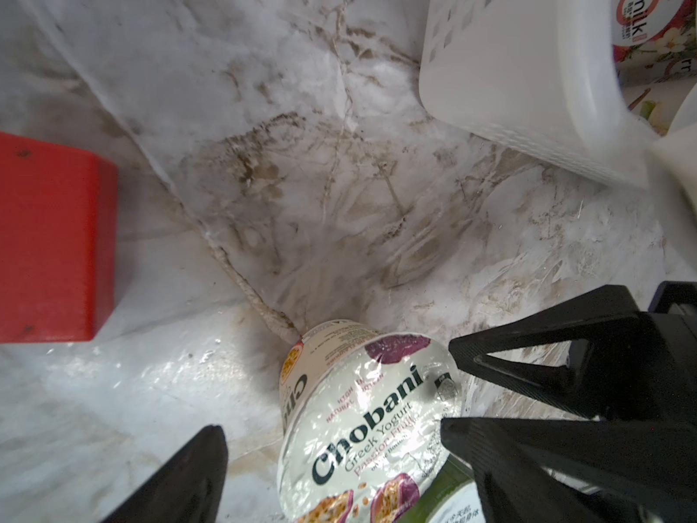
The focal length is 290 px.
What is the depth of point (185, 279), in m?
0.130
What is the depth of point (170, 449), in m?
0.141
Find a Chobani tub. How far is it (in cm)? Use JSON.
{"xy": [369, 387], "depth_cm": 12.0}
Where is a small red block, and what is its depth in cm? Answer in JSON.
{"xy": [38, 188], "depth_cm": 8.3}
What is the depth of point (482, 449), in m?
0.086
